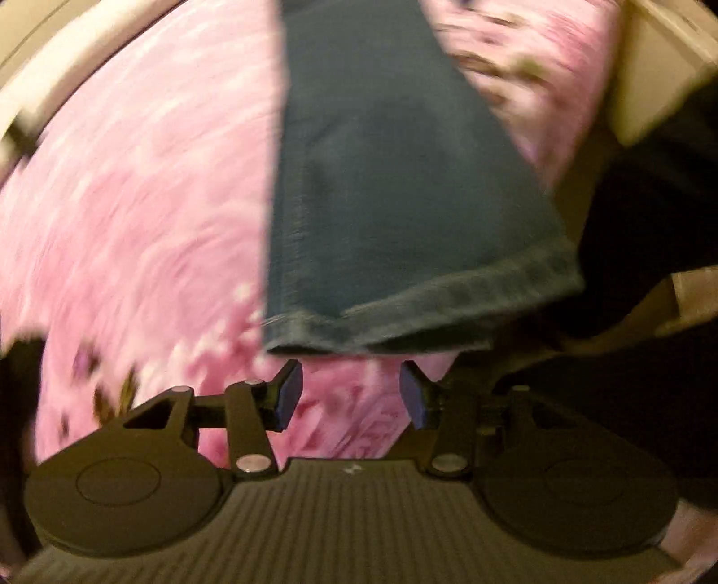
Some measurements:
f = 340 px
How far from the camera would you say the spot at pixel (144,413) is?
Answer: About 7.8 cm.
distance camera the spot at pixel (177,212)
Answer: About 24.6 cm.
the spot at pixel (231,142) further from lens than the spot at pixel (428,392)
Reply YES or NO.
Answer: YES.
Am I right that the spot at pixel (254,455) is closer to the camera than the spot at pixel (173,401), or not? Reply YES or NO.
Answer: YES.
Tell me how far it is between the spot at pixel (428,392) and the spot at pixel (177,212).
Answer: About 25.0 cm.
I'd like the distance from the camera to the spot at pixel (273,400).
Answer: About 10.2 cm.
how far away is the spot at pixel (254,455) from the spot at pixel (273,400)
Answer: About 3.6 cm.
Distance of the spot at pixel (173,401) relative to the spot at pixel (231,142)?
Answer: About 24.8 cm.
